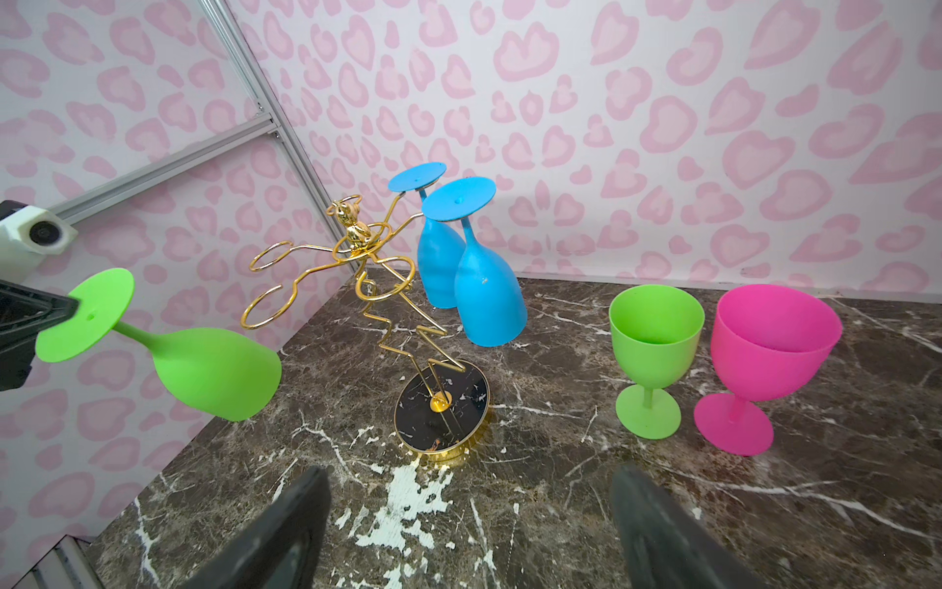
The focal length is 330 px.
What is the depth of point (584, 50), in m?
0.463
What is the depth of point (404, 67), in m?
0.590
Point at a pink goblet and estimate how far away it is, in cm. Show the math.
Location: (776, 330)
Edges: (704, 435), (797, 290)
Size in the image = √((797 − 704)² + (435 − 290)²) = 172 px
Actual size ≈ 18.3 cm
Distance = focal length × actual size ÷ size in the image = 330 × 18.3 ÷ 172 = 35.1 cm
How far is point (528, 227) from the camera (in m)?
0.674
